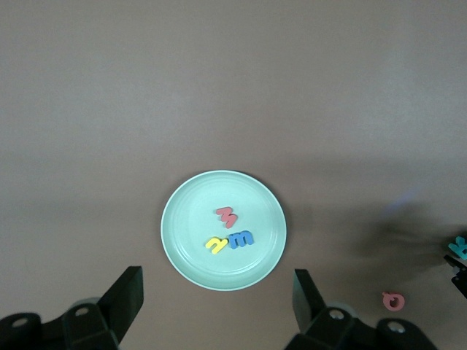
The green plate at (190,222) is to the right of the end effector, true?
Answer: No.
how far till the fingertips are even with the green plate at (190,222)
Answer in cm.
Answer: Around 30.4 centimeters to go.
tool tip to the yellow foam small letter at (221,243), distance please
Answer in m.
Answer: I'd put it at 0.307 meters.
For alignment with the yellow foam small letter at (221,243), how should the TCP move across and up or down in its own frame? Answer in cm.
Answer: Move the gripper 1.4 centimeters left and 7.3 centimeters down.
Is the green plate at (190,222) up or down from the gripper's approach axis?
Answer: In gripper coordinates, pointing straight at the green plate at (190,222) requires the gripper to move down.
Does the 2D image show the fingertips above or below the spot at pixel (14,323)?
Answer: In the 2D image, the fingertips are above the spot at pixel (14,323).
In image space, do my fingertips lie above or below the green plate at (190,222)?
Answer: The fingertips appear below the green plate at (190,222) in the image.
